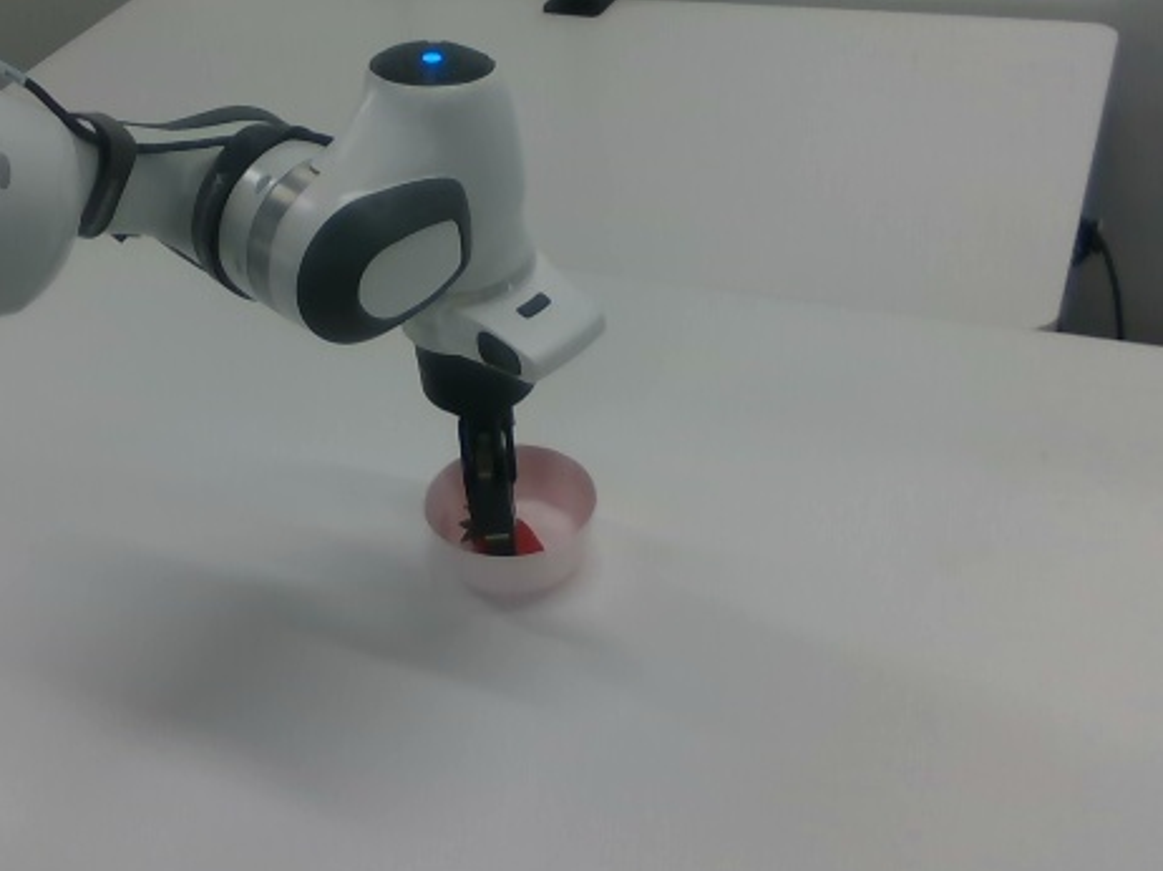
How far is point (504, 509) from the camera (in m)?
0.95
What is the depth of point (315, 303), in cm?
80.0
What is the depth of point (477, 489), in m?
0.94
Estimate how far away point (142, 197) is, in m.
0.84
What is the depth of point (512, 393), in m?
0.94
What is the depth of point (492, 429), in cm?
94.7
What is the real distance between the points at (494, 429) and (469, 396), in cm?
3.1
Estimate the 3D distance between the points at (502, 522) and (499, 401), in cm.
8.2
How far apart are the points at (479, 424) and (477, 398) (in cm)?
2.0
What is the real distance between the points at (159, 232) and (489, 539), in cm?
30.4
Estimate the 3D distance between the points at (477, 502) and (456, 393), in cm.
7.0
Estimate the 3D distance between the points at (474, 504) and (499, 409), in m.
0.06
